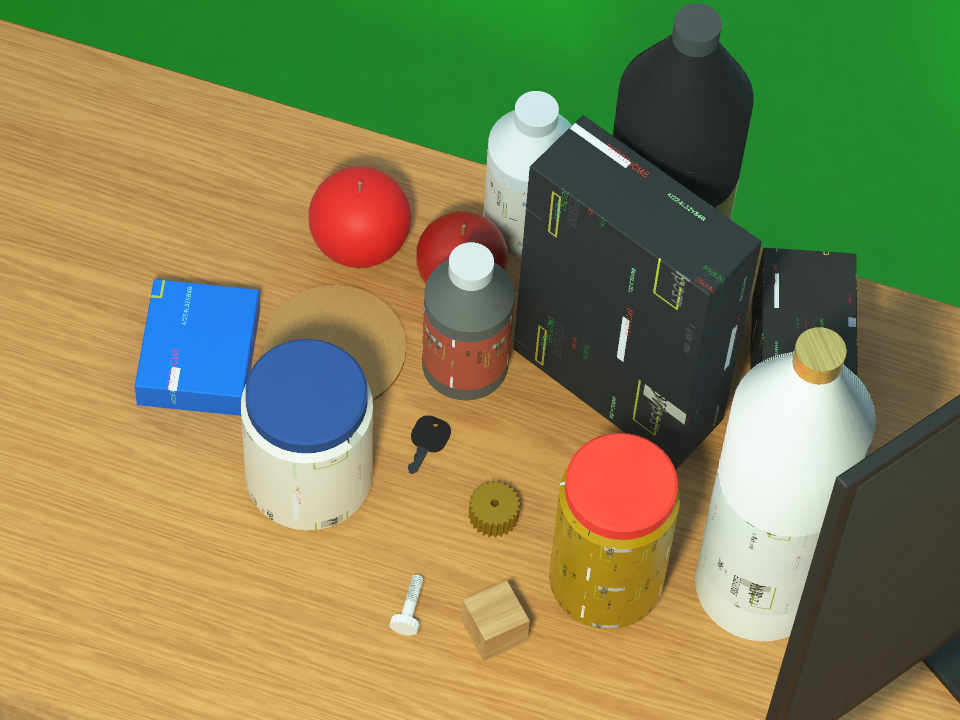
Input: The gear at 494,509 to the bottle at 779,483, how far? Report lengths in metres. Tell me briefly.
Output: About 0.3 m apart.
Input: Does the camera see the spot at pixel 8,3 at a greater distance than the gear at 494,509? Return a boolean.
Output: true
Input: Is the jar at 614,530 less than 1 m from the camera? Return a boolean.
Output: false
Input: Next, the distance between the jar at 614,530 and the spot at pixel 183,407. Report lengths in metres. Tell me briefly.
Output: Looks like 0.4 m.
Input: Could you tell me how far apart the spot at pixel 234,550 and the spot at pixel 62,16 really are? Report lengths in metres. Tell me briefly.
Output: Just about 1.4 m.
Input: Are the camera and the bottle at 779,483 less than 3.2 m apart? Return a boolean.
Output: true
